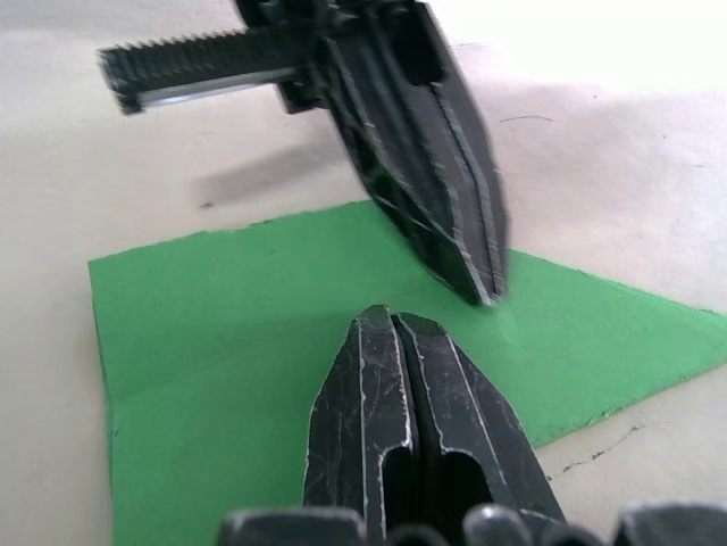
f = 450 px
Please determine how far apart the point at (x=124, y=59) and the point at (x=415, y=89) are. Report lengths in centimetres. Return JSON. Answer: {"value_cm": 7.0}
From this vantage point, how far off is the point at (x=420, y=121), in centimetres? Return JSON. Answer: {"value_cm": 10.5}
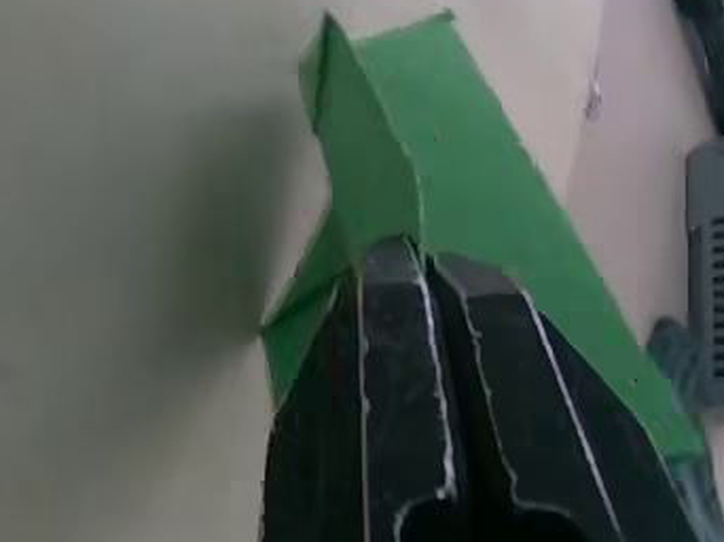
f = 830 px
Please determine how far apart the point at (x=227, y=356) and the point at (x=500, y=373) are. Report lengths in centimetres. Return JSON. Answer: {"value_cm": 9.6}
From this vantage point, how far off is the point at (x=500, y=373), in centimetres? Return JSON. Answer: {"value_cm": 6.9}
